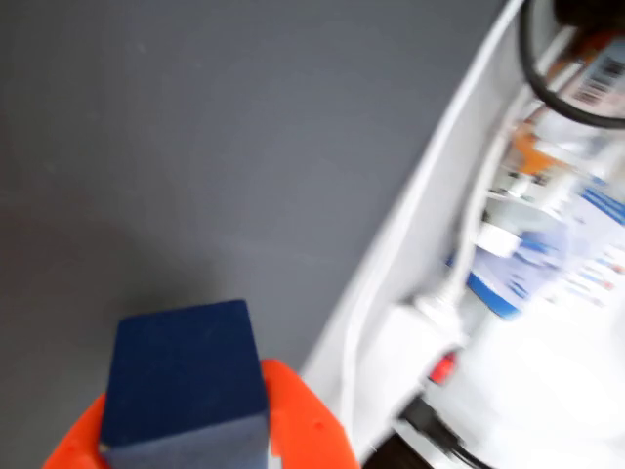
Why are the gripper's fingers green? They aren't green; they're orange-red.
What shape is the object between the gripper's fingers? A cube or box-like block
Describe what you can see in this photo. A dark blue block is held between orange gripper fingers at the bottom left, above a plain dark grey surface. Along the right are a white edge, some cables and what looks like a power strip with a red switch. Beyond them is a blurry clutter of white, blue and orange items.
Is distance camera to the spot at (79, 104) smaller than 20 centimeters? Yes
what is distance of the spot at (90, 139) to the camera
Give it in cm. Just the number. 10.6
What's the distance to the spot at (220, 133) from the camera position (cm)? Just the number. 13.1
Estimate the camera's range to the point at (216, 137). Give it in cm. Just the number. 13.1
